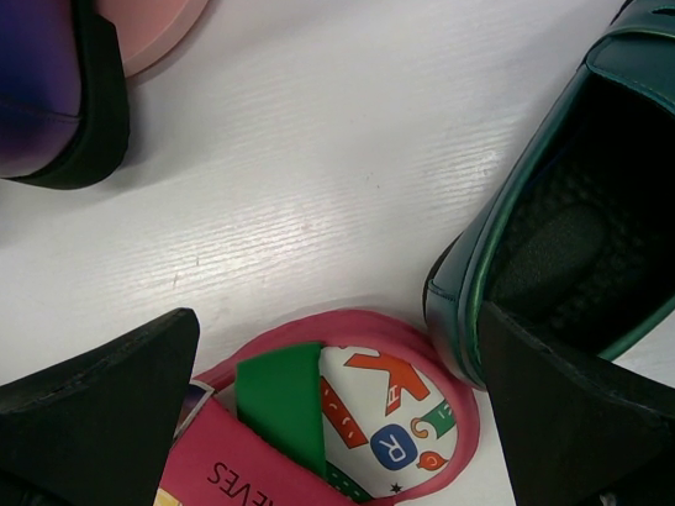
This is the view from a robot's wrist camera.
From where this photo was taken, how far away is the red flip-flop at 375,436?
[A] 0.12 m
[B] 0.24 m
[B] 0.24 m

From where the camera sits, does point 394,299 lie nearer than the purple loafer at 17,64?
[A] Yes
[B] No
[B] No

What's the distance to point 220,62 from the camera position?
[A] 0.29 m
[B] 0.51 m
[A] 0.29 m

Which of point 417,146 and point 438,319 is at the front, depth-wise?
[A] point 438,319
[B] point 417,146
[A] point 438,319

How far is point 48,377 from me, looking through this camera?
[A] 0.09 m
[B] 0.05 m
[A] 0.09 m

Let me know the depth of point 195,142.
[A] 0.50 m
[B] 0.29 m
[B] 0.29 m

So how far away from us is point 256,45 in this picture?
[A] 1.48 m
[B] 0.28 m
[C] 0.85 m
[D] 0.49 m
[B] 0.28 m

